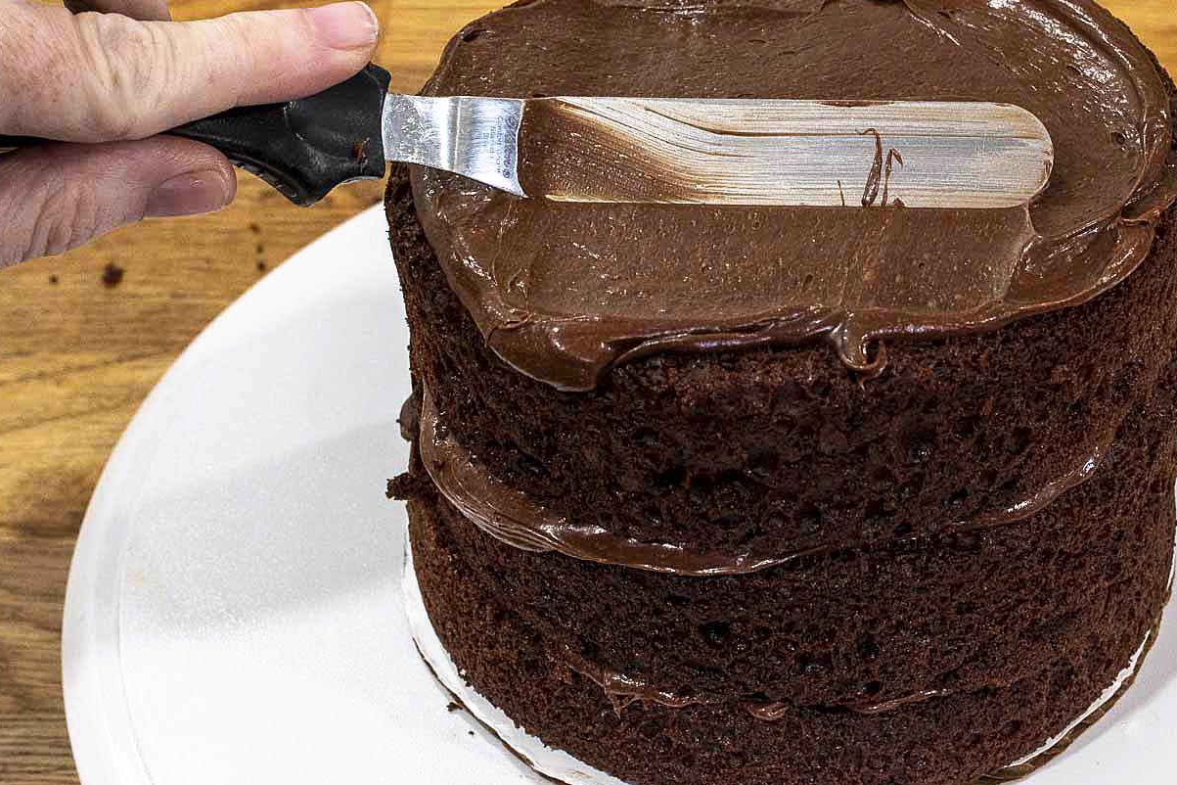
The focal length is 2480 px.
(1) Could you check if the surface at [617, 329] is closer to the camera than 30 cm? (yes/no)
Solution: no
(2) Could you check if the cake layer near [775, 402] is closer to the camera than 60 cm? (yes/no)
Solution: yes
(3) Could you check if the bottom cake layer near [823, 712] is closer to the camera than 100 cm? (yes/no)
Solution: yes
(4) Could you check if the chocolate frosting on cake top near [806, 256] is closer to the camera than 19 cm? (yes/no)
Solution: no
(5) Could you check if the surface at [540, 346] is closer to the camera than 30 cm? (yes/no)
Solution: no
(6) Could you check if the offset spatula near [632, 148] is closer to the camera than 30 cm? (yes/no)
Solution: no
